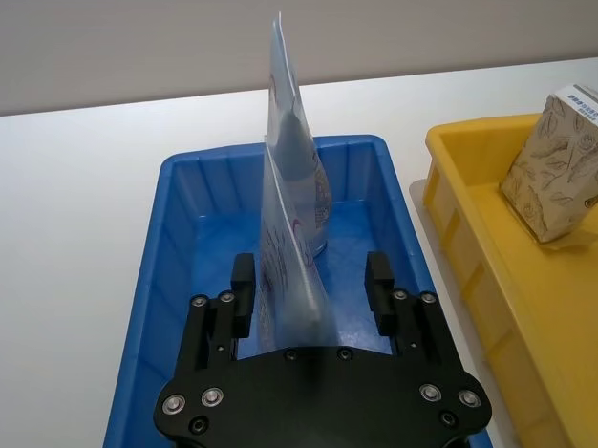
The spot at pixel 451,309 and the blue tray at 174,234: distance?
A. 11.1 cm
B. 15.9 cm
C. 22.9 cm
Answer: C
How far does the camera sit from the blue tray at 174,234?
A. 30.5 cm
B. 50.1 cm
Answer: A
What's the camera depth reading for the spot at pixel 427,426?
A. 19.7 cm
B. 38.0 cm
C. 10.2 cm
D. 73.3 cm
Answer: C
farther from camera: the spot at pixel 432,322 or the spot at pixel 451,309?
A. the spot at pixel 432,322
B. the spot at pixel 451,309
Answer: B
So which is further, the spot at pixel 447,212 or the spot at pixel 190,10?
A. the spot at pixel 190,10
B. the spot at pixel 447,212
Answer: A
